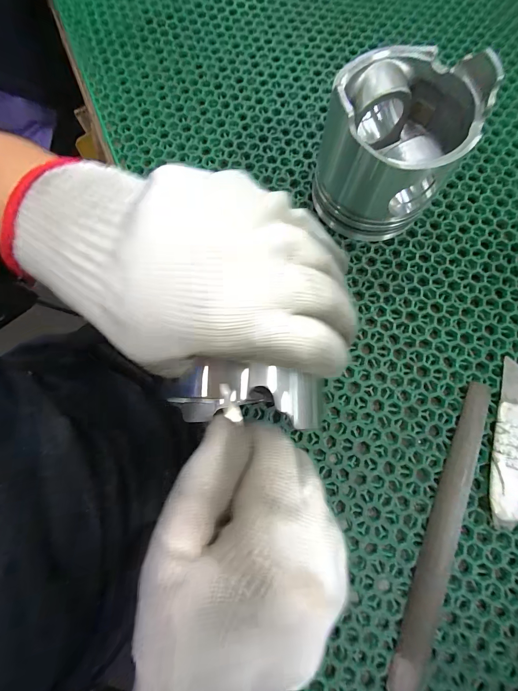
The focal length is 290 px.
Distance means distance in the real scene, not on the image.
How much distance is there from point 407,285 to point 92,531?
0.993 feet

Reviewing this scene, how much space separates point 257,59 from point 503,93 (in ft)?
0.739

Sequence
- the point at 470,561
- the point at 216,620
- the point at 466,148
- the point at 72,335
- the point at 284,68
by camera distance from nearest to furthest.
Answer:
1. the point at 216,620
2. the point at 466,148
3. the point at 470,561
4. the point at 284,68
5. the point at 72,335

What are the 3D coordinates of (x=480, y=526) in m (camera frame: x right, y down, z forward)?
(0.148, 0.121, 0.196)

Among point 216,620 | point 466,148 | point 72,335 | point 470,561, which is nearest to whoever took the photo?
point 216,620

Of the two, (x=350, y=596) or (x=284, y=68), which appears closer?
(x=350, y=596)

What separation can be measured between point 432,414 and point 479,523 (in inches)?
2.93

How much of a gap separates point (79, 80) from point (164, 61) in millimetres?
85

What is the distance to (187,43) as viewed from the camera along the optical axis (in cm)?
27.9

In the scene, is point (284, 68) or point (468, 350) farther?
point (284, 68)

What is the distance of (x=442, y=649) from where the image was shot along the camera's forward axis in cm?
18.3

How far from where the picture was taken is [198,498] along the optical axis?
108mm

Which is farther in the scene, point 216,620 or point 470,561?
point 470,561

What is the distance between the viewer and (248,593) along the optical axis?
0.094 metres

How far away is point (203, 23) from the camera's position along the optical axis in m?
0.283

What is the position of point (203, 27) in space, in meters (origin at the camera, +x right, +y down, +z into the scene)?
(-0.053, -0.306, 0.282)

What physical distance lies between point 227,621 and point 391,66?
0.965 ft

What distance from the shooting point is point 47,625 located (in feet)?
0.578

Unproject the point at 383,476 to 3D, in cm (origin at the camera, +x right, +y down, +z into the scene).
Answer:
(8.7, 9.1, 20.5)

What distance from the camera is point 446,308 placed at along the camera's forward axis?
22.6 centimetres

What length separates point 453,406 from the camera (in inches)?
8.37

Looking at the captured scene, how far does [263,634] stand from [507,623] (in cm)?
19.6

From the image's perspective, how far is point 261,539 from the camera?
3.89 inches
